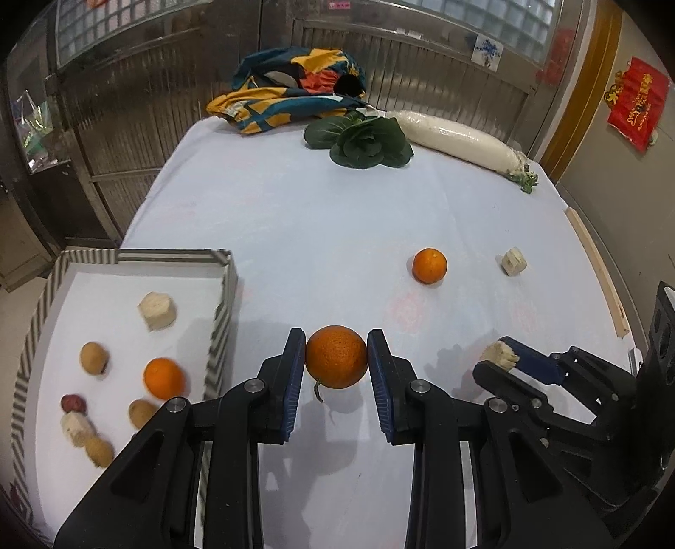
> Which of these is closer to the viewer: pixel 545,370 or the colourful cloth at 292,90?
Pixel 545,370.
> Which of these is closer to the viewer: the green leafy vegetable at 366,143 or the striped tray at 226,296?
The striped tray.
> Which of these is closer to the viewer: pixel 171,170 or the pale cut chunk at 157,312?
The pale cut chunk at 157,312.
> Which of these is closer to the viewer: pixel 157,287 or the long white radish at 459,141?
Pixel 157,287.
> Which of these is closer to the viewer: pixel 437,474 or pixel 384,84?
Pixel 437,474.
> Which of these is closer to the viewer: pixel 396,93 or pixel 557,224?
Pixel 557,224.
